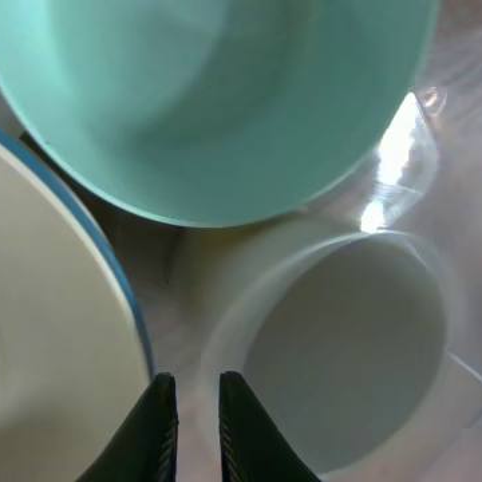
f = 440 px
[INFO] fingertip-to-mint green bowl @ (208, 106) displacement (millimeters; count left and down and forward as positive): [-3, -48, +85]
